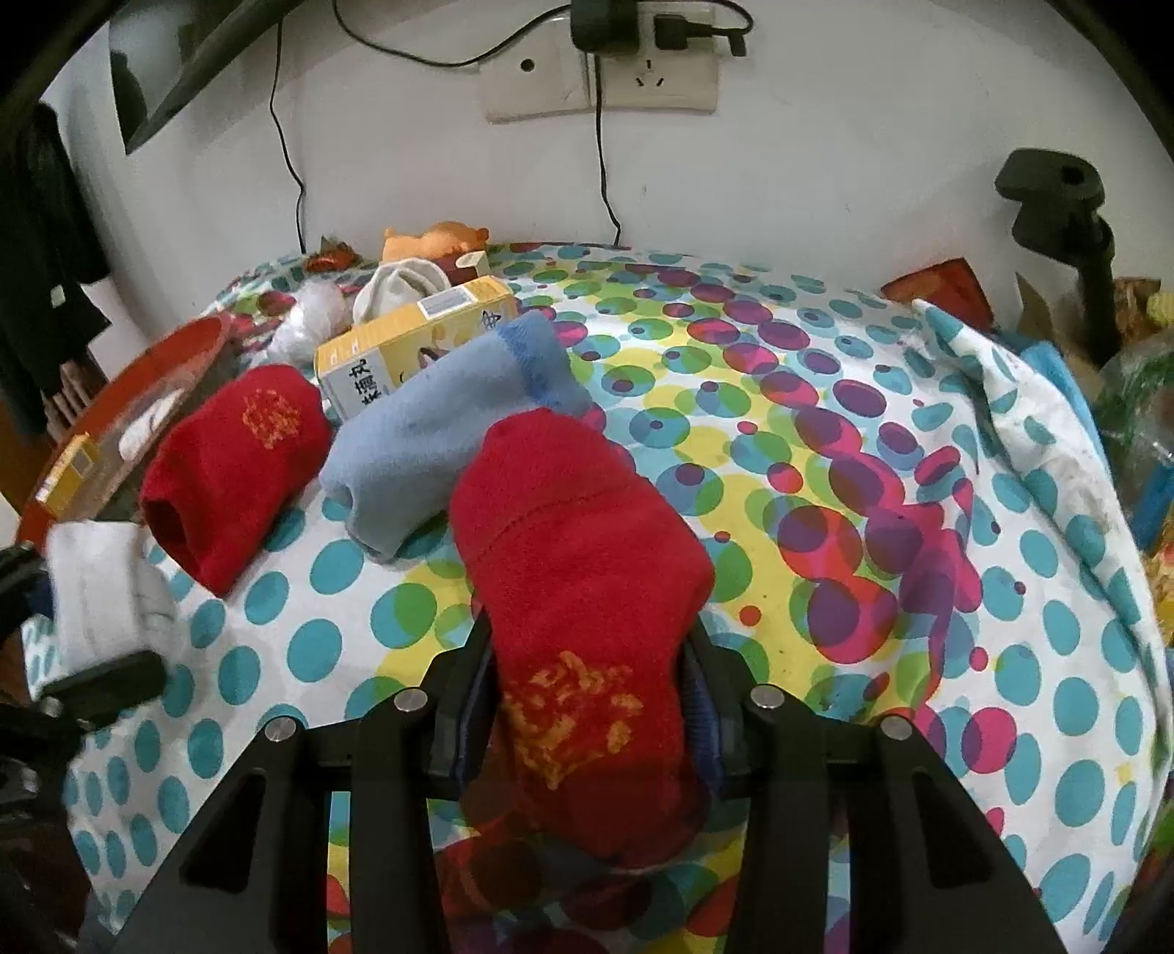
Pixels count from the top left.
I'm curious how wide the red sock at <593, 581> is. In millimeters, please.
46 millimeters wide.
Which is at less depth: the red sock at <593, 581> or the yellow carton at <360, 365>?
Pretty sure it's the red sock.
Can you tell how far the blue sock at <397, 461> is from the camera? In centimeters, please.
It's roughly 12.7 centimeters from the lens.
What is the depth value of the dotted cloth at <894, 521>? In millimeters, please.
That's 139 millimeters.
